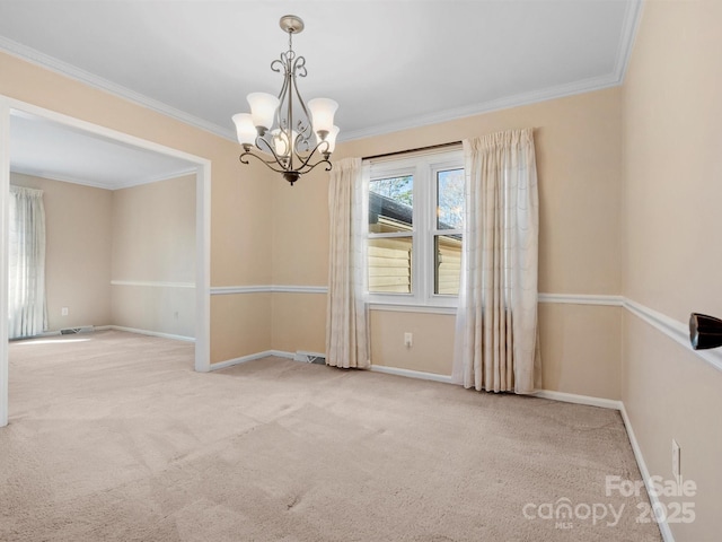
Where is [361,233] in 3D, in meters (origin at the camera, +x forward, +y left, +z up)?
(3.96, -0.01, 0.41)

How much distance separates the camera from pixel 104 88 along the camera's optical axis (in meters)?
3.02

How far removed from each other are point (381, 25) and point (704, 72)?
1.78 m

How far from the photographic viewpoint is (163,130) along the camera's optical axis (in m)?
3.49

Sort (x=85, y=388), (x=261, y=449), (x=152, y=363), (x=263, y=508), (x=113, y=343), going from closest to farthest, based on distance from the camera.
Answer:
(x=263, y=508), (x=261, y=449), (x=85, y=388), (x=152, y=363), (x=113, y=343)

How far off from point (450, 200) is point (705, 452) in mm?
2876

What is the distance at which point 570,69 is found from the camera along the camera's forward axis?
9.07 ft

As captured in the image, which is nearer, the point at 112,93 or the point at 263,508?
the point at 263,508

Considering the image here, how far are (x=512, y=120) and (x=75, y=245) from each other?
706cm

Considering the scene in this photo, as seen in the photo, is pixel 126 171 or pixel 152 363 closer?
pixel 152 363

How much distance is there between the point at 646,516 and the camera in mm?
1601

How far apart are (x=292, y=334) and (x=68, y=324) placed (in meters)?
4.47

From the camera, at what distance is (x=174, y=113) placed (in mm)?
3535

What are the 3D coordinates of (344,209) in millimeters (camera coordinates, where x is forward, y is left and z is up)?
(3977, 178, 669)

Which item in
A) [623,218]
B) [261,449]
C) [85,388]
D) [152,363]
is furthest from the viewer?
[152,363]

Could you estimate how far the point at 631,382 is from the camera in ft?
7.75

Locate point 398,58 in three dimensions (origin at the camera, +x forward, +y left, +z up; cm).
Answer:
(266, -28, 155)

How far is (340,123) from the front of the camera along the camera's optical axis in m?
3.83

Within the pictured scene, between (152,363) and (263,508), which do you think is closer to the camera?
(263,508)

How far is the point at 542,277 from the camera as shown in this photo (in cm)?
310

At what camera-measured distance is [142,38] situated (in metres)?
2.46

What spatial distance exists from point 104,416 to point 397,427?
83.1 inches

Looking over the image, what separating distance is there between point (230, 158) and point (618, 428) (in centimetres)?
433
